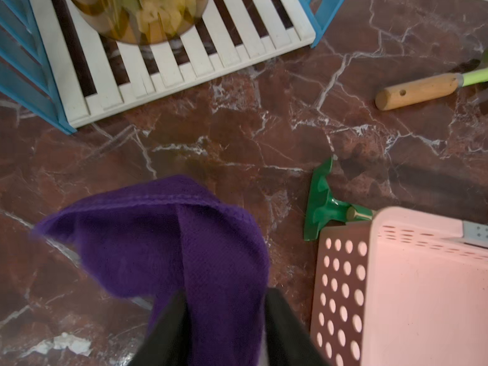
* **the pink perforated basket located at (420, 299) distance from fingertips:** 23cm
